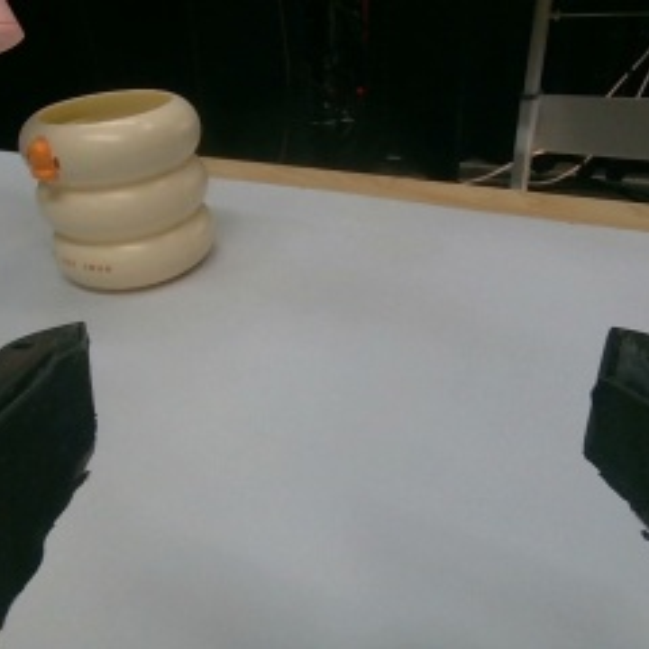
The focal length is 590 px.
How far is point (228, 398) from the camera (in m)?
0.27
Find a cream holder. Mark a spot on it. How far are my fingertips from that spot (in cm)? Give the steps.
Where the fingertips would meet: pixel (327, 358), depth ≈ 11.2 cm
Cream holder: pixel (106, 144), depth ≈ 30.2 cm
Ahead = object depth − fingertip depth = 30.2 − 11.2 = 19.0 cm
Right of the fingertips ≈ -9.8 cm
Down from the fingertips ≈ -9.9 cm
Total distance = √(ahead² + right² + down²) = √(19.0² + (-9.8)² + (-9.9)²) = 23.6 cm
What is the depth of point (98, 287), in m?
0.35
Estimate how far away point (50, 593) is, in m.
0.19
